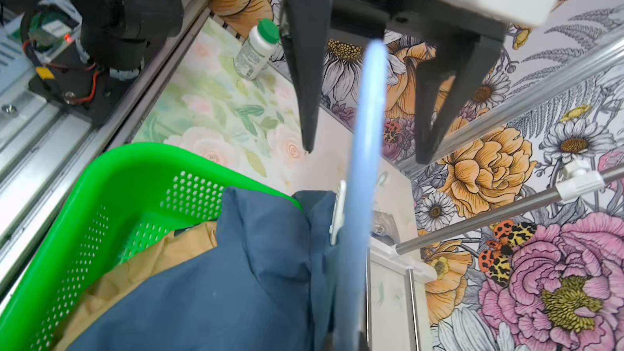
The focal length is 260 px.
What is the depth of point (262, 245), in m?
0.264
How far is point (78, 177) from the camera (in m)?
0.293
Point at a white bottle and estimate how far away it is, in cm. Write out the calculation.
Location: (255, 51)
Edges: (241, 76), (273, 22)
Size in pixels = √((273 - 241)² + (76 - 22)²) = 63 px
Real size ≈ 11.1 cm
Depth = focal length · real size / size in pixels = 260 · 11.1 / 63 = 45.8 cm
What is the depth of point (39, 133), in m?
0.285
